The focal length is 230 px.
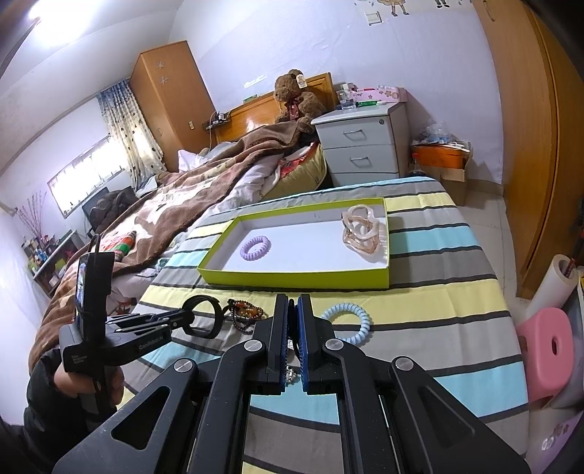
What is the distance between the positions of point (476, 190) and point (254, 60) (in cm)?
193.3

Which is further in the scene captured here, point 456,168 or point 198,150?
point 198,150

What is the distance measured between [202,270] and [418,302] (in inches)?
11.70

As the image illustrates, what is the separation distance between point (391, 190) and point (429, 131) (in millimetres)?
1012

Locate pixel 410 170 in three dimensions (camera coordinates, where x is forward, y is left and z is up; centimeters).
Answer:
(101.4, -63.1, 39.2)

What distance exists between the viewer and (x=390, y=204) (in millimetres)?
358

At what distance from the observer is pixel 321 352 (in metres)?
0.071

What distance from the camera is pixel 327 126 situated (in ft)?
3.209

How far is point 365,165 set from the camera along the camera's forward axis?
3.305 ft

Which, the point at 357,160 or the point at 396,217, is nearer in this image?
the point at 396,217

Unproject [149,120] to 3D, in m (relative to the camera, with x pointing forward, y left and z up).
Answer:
(2.005, 1.701, 1.499)

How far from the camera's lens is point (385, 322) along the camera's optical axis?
7.93 inches

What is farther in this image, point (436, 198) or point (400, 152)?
point (400, 152)

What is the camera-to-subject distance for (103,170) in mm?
1942

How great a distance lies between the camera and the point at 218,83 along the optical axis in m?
1.773

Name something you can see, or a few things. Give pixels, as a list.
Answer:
- band (204, 317)
- pink stool (548, 350)

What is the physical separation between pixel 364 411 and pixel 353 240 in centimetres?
25.4

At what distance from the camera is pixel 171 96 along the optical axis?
1.672 m
